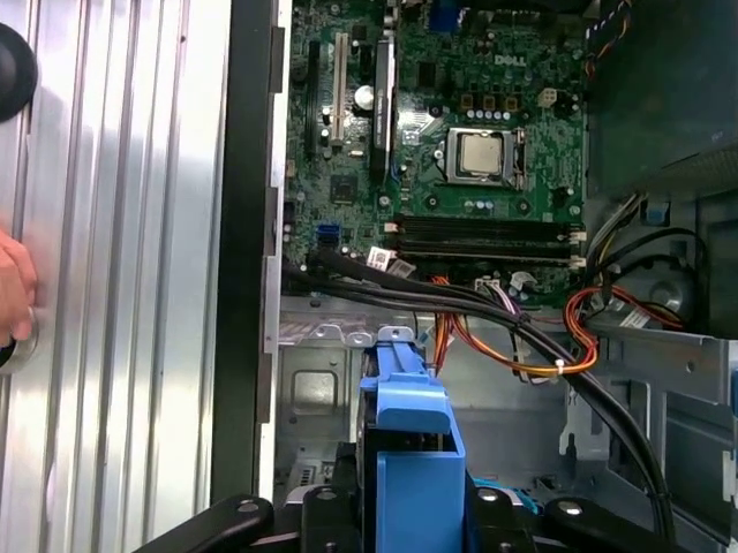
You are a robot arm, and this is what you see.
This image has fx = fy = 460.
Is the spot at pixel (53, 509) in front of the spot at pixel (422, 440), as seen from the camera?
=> No.
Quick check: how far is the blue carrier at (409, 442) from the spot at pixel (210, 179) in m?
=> Approx. 0.321 meters.
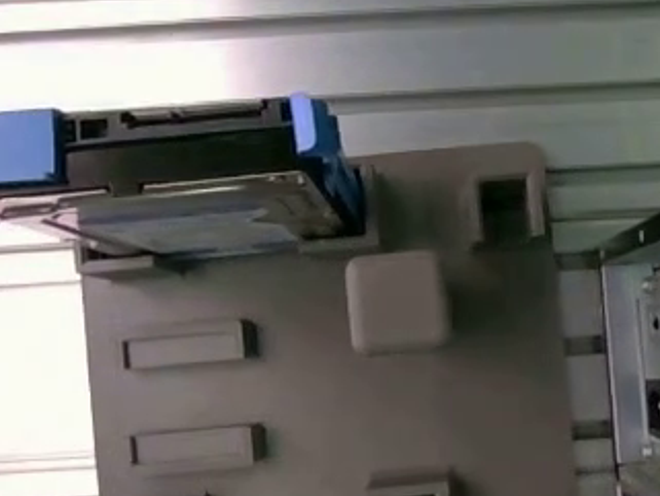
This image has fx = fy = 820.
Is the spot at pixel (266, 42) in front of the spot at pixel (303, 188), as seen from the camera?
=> No.
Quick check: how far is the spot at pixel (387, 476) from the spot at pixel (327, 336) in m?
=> Approx. 0.069 meters.
